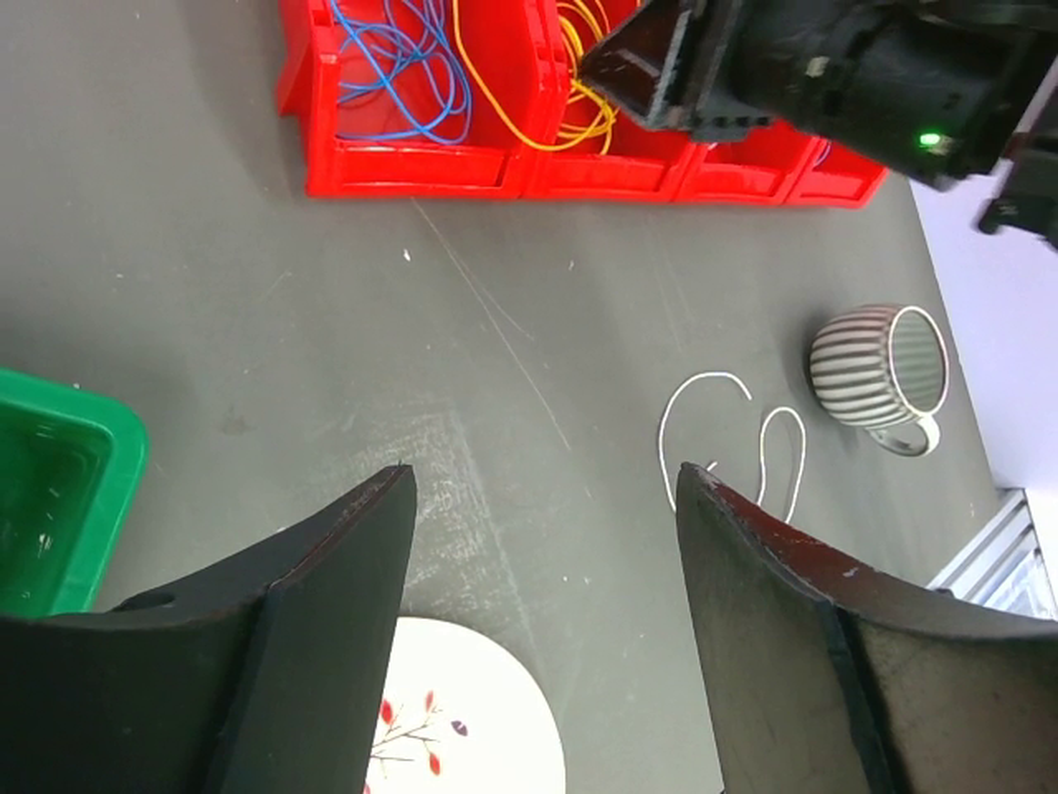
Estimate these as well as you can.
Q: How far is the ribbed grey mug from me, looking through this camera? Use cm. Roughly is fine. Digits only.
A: 48
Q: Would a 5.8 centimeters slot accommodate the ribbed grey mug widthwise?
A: nope
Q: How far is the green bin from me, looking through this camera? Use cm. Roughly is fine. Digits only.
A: 24
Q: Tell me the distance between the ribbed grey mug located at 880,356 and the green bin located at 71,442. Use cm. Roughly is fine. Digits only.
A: 50
